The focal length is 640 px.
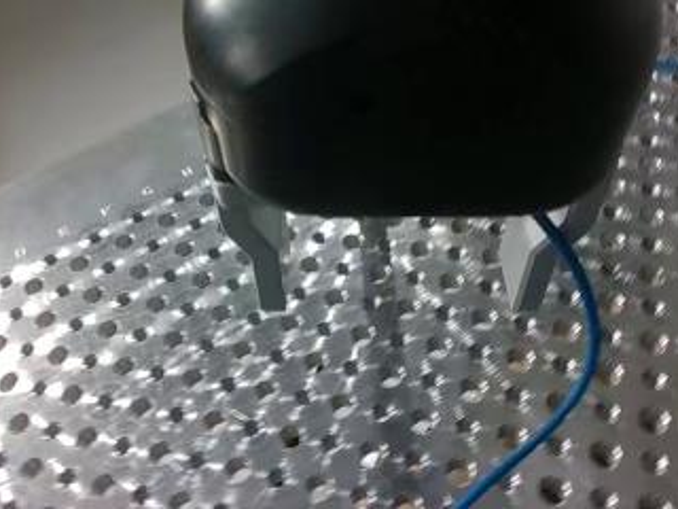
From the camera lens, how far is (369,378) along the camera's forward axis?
0.740 ft

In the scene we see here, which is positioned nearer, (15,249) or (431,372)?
(431,372)

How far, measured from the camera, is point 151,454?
8.65 inches

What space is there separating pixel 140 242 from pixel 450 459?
0.16 meters

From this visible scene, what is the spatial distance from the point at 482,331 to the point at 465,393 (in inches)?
0.95

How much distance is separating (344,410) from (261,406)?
0.03 m

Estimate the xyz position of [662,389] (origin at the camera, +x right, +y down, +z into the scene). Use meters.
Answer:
(0.106, 0.044, 0.209)

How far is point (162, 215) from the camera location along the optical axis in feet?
0.95

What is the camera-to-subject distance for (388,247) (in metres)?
0.26

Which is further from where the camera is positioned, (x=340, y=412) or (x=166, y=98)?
(x=166, y=98)

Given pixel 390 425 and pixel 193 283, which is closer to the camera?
pixel 390 425

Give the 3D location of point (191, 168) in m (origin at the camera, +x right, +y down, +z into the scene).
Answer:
(-0.069, -0.040, 0.306)

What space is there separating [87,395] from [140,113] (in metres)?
1.32

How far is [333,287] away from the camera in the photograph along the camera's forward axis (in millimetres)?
253

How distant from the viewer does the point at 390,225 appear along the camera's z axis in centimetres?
26.8

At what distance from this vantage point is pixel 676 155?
269 mm

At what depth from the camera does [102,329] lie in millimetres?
256

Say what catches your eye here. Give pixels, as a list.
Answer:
- thin blue cable (592,342)
